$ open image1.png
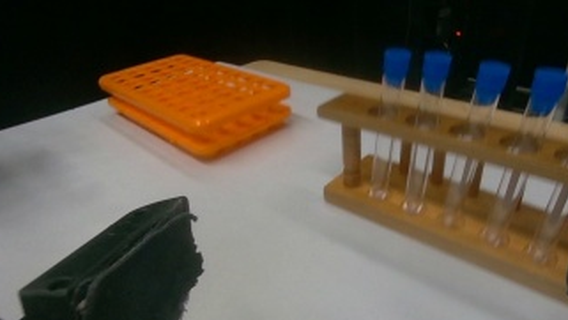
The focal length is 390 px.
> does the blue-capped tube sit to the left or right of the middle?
Right
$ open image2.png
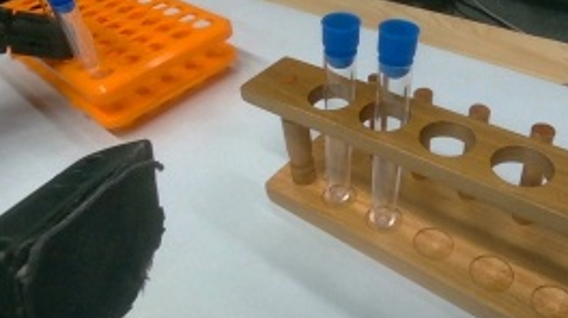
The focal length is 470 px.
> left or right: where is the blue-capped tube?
Right
